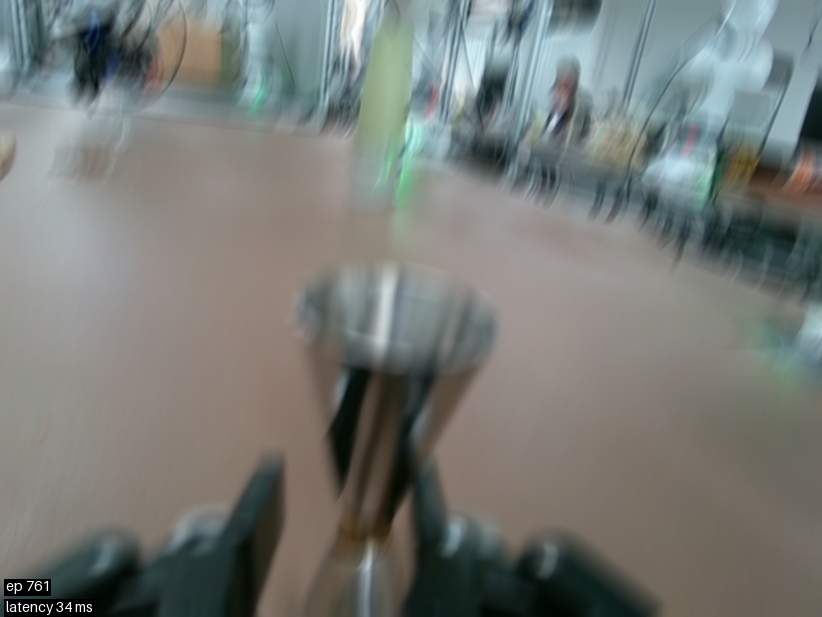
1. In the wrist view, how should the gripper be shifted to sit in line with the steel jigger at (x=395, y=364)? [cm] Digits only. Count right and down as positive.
1.3, -5.3
